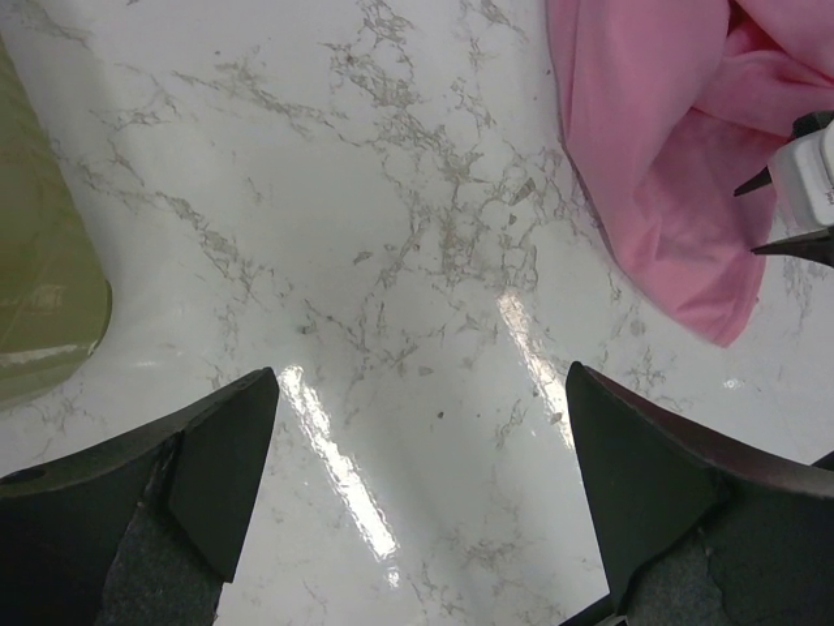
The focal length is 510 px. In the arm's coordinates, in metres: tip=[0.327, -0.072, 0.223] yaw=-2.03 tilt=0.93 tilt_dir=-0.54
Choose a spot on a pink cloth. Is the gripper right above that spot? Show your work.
Pink cloth: at (682, 94)
Where the gripper would land: (390, 355)
Error right in the image ≈ 0.193 m
Error up in the image ≈ 0.172 m
Image right, in the arm's axes = (cos(yaw), sin(yaw)) = (cos(-2.03), sin(-2.03)) = (-0.443, -0.896)
Image up, in the arm's axes = (-sin(yaw), cos(yaw)) = (0.896, -0.443)
Move = error right × image right + error up × image up = 0.193 × (-0.443, -0.896) + 0.172 × (0.896, -0.443) = (0.069, -0.249) m
Target = tip + move = (0.327, -0.072) + (0.069, -0.249) = (0.396, -0.321) m
Length of the move = √(0.069² + (-0.249)²) = 0.258 m
Lined up (within 0.02 m)? 0.258 ≥ 0.02, so no
